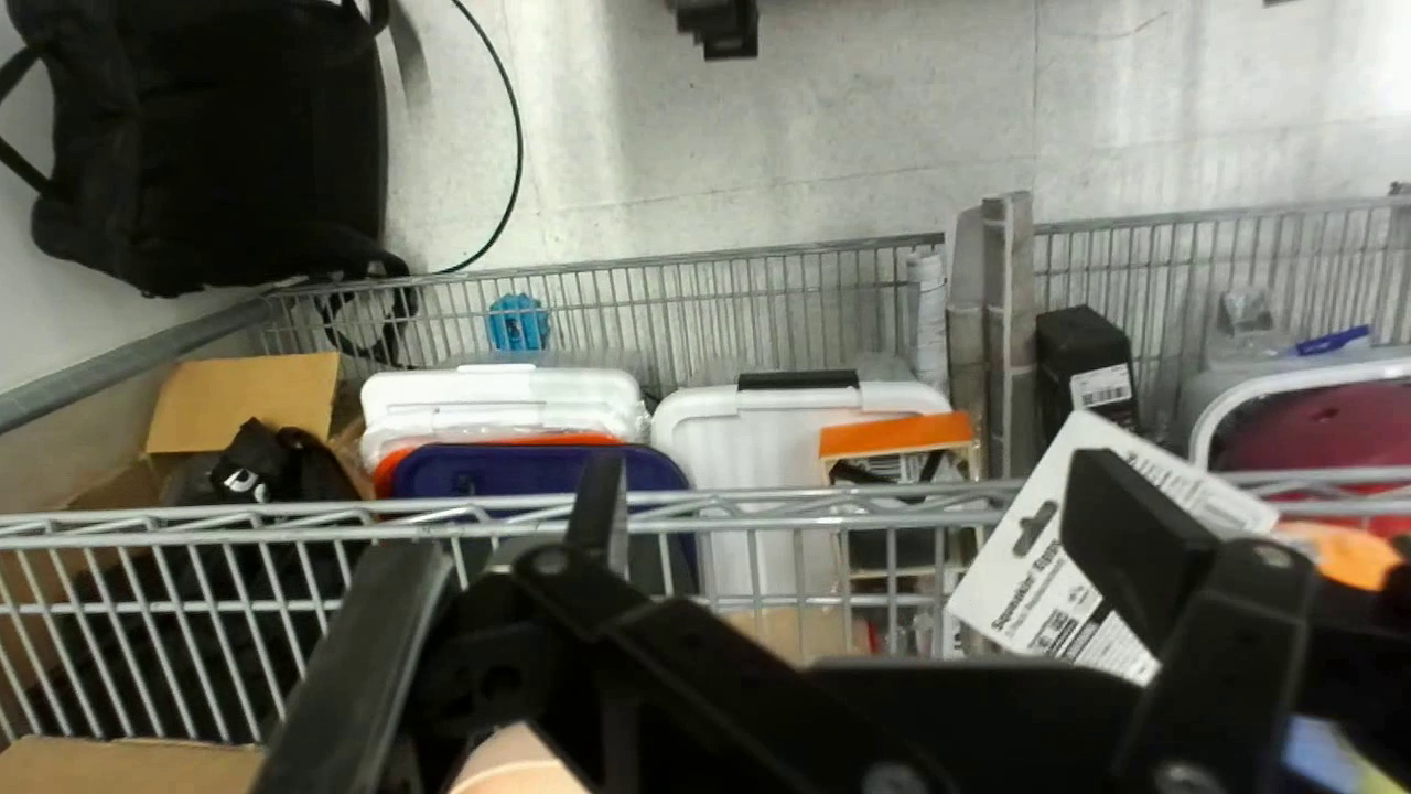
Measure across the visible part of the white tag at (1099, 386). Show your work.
Actual size ~ 5.4 cm
Opposite edges: (1071, 393), (1129, 380)
Size in the image = sqrt((1129 - 1071)**2 + (393 - 380)**2) = 59 px
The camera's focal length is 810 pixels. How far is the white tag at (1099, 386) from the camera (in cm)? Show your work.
Distance from the camera = focal length * actual size / size in the image = 810 * 5.4 / 59 = 74.1 cm
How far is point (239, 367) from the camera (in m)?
0.856
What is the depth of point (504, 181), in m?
1.024
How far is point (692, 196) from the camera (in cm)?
100.3
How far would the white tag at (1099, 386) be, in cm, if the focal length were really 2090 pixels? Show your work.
Distance from the camera = focal length * actual size / size in the image = 2090 * 5.4 / 59 = 191.3 cm
